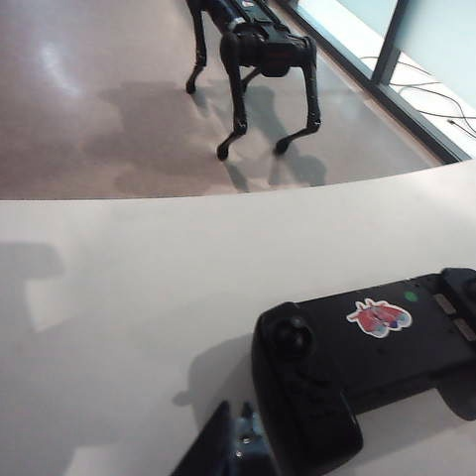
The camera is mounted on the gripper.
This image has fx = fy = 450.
If someone wants to set a spoon beside the black remote control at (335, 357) on the same side as the gripper, which side, left or right, in the camera's view should they use? Format: JSON
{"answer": "left"}
Is the statement 'the black remote control is to the left of the gripper, as the camera sees it' false or true? Format: JSON
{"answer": "false"}
